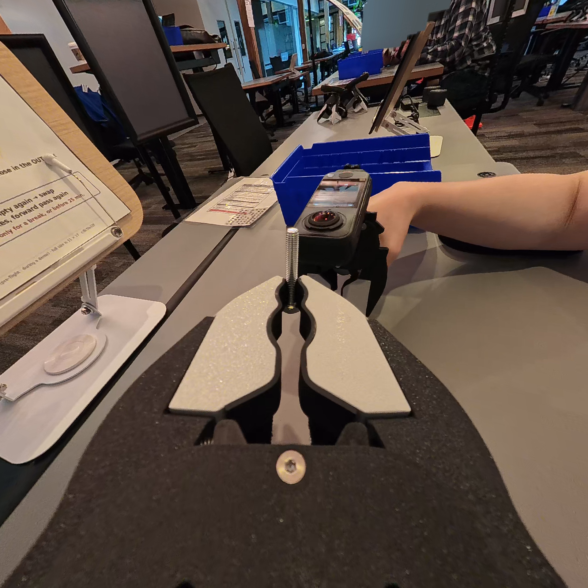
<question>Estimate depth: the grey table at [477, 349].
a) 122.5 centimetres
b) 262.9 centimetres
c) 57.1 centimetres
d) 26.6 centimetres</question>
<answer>d</answer>
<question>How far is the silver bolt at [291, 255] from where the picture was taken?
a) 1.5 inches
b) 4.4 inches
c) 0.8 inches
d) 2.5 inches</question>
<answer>b</answer>
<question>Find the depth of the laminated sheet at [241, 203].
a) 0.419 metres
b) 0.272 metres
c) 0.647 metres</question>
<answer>c</answer>
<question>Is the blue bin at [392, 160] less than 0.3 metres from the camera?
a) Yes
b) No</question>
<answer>b</answer>
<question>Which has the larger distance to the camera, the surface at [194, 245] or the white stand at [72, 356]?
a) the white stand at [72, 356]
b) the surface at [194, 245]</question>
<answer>b</answer>
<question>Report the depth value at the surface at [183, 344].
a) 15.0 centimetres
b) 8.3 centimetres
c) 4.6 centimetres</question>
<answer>b</answer>
